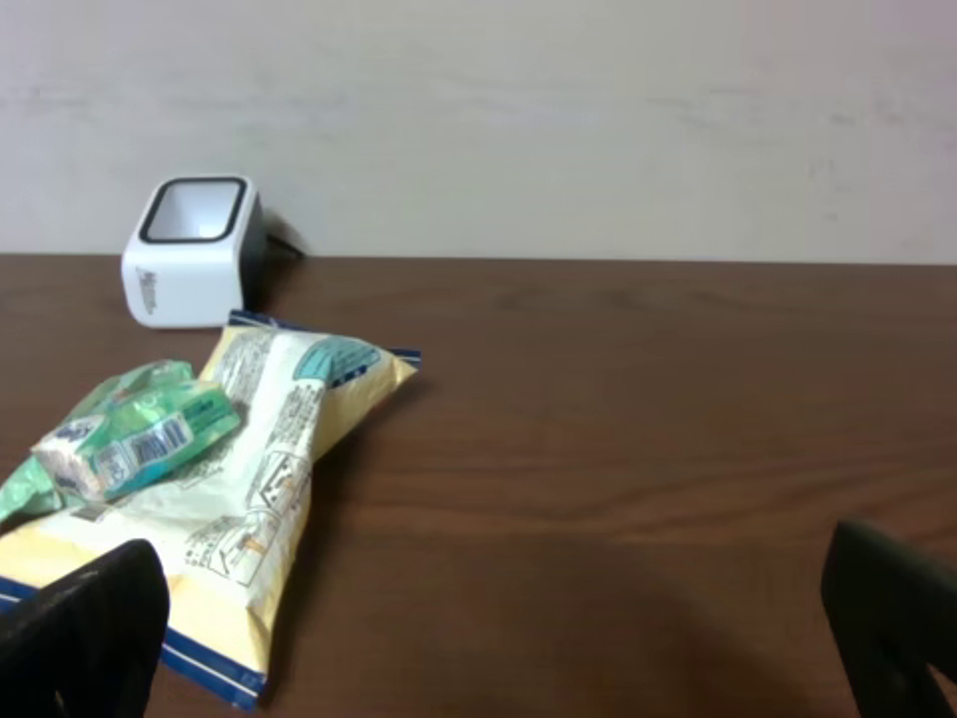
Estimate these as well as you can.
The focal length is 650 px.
Q1. which side of the image does the bag at (248, 497) need to move toward to line up with the gripper?
A1. Right.

Q2. Which way should someone move the packet so it appears centred left-to-right in the photo, with the camera unchanged?
A2. Right.

